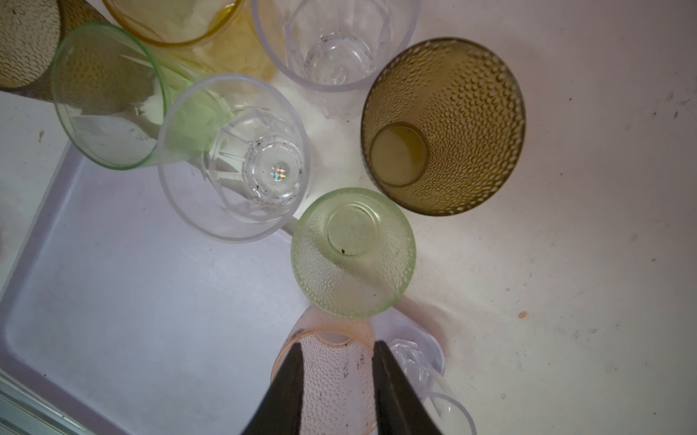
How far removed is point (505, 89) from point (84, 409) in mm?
438

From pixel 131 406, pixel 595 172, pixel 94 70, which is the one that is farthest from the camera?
pixel 131 406

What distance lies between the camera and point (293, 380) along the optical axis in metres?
0.073

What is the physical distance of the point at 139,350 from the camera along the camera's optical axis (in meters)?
0.244

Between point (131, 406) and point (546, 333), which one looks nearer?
point (546, 333)

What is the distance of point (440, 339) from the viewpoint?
231mm

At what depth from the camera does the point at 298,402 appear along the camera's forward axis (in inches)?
3.22

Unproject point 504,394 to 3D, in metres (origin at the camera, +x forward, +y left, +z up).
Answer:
(0.234, -0.161, -0.159)

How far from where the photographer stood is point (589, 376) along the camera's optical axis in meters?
0.229

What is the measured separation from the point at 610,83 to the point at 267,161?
0.980ft

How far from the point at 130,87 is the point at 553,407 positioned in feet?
1.468

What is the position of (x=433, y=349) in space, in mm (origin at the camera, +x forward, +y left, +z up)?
(223, -89, -113)

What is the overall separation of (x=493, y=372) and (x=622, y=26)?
0.975 feet

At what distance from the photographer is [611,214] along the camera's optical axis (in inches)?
8.40

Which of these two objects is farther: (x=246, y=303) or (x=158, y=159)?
(x=246, y=303)

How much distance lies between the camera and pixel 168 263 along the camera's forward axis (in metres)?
0.237

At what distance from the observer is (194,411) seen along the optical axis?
0.816ft
